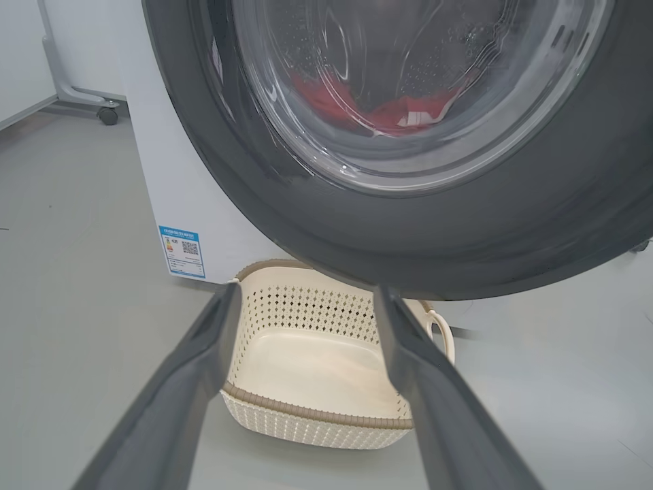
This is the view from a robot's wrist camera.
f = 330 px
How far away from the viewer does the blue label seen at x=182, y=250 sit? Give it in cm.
50.7 cm

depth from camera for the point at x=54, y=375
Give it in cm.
40.2 cm

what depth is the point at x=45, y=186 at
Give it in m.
0.641 m

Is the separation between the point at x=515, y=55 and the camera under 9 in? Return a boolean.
False

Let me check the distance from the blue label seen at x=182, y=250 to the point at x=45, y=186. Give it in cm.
39.3 cm

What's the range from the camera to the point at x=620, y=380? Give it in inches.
23.6 in

